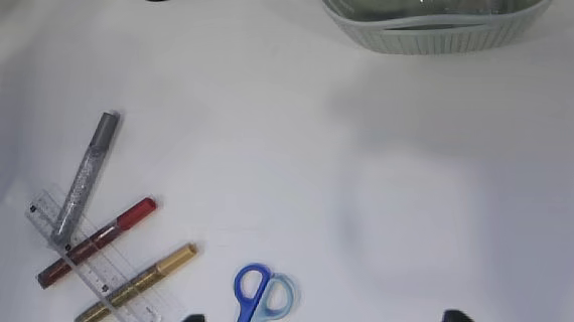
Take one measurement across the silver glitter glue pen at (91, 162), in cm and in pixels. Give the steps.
True size ≈ 12.8 cm
Opposite edges: (57, 244), (114, 111)
Size in the image = √((114 - 57)² + (244 - 111)²) = 145 px
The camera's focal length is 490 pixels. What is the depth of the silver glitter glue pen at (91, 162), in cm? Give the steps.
Distance = focal length · true size / size in the image = 490 · 12.8 / 145 = 43.3 cm
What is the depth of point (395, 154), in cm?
38.2
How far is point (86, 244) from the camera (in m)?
0.43
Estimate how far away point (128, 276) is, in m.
0.43
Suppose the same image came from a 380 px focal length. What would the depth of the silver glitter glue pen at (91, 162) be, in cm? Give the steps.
Distance = focal length · true size / size in the image = 380 · 12.8 / 145 = 33.5 cm
